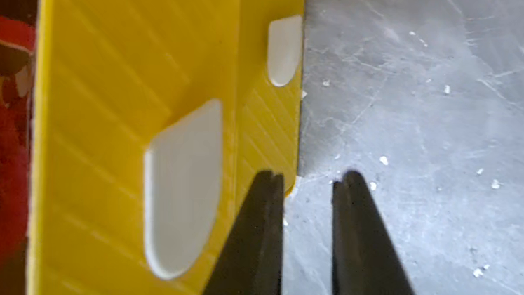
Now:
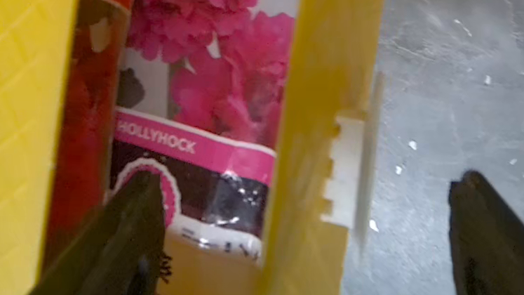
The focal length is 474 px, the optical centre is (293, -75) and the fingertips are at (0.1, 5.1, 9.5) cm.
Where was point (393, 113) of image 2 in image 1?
[362, 129]
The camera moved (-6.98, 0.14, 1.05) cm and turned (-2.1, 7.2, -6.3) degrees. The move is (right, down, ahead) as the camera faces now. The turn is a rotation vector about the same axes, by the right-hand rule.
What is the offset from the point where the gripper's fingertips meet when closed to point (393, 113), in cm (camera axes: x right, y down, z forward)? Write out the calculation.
In image 1: (362, 129)
Lens distortion: small
With the camera's turn undone = (362, 129) rotated by (2.1, -7.2, 6.3) degrees = (280, 110)
Shift in x = 280 − 393 = -113 px
Pixels from centre = 280 − 293 = -13 px
Depth = (focal length × move right − pixels from centre × move ahead) / shift = (474 × (-6.98) − (-13) × 1.05) / (-113) = (-3308.52 − (-13.65)) / (-113) = -3294.87 / (-113) = 29.2 cm
Right of the camera ≈ 6.1 cm
Down from the camera ≈ 10.8 cm
Offset = (right, down, depth) − fingertips = (6.1, 10.8, 29.2) − (0.1, 5.1, 9.5) = (6.0, 5.7, 19.7) cm
Would closing now pinch that exact spot? no
